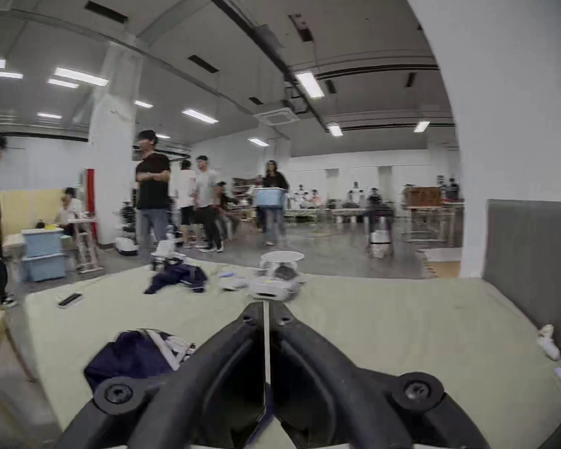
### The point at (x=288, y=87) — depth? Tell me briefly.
Somewhere near 5.07 m.

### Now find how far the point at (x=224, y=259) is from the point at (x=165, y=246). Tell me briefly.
Estimated: 2.12 m.

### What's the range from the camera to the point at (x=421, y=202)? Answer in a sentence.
The camera is 3.59 m from the point at (x=421, y=202).

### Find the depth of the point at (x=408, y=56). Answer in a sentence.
Its depth is about 3.89 m.

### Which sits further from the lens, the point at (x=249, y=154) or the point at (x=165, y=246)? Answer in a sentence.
It would be the point at (x=249, y=154).

